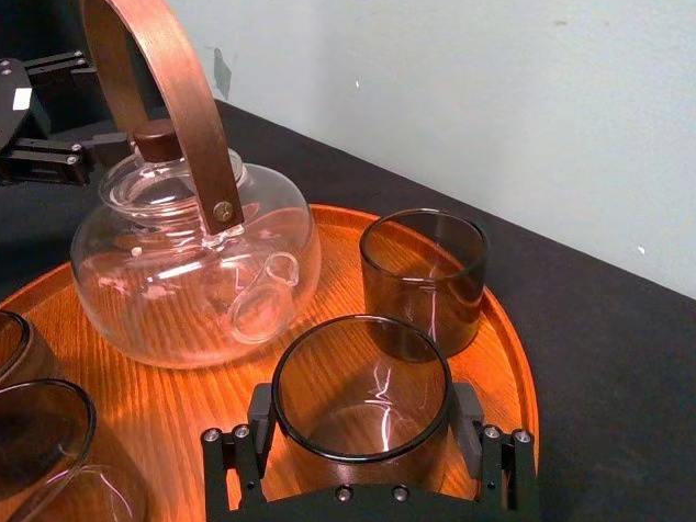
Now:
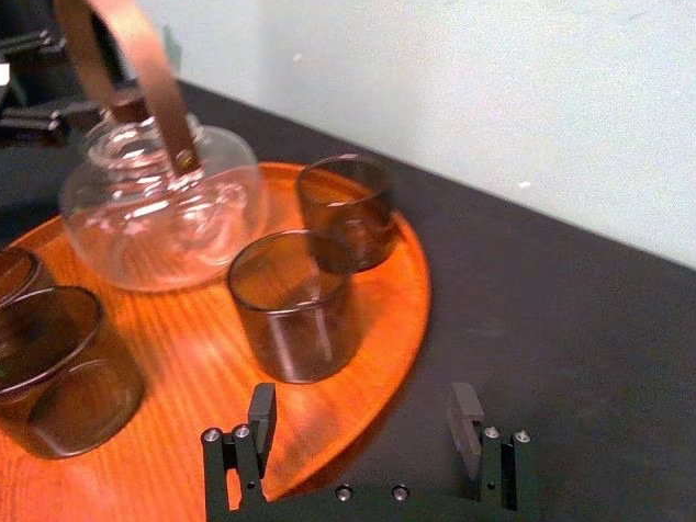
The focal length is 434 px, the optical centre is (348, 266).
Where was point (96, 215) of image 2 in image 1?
[111, 274]
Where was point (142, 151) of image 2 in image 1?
[173, 198]
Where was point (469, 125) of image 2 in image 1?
[570, 172]
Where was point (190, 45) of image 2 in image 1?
[242, 69]
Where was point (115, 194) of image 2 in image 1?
[136, 250]
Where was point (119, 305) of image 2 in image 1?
[132, 382]
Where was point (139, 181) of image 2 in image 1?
[168, 234]
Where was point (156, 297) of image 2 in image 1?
[178, 376]
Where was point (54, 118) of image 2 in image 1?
[75, 152]
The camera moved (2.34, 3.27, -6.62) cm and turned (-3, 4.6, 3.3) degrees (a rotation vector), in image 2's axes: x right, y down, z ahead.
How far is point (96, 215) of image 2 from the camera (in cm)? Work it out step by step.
In image 1: (111, 274)
Lens distortion: small
Corrected for the turn = (111, 274) rotated by (3, -4.6, -3.3) degrees = (64, 266)
Shift in y = 266 − 215 = 51 px
Pixels from centre = 266 − 266 = 0 px
Depth = (focal length × move down − pixels from centre × move ahead) / shift = (434 × 3.27 − 0 × (-6.62)) / 51 = (1419.18 − 0) / 51 = 1419.18 / 51 = 27.8 cm
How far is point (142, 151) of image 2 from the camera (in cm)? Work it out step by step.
In image 1: (173, 198)
Lens distortion: small
Corrected for the turn = (173, 198) rotated by (3, -4.6, -3.3) degrees = (125, 183)
Shift in y = 183 − 151 = 32 px
Pixels from centre = 183 − 266 = -83 px
Depth = (focal length × move down − pixels from centre × move ahead) / shift = (434 × 3.27 − (-83) × (-6.62)) / 32 = (1419.18 − 549.46) / 32 = 869.72 / 32 = 27.2 cm
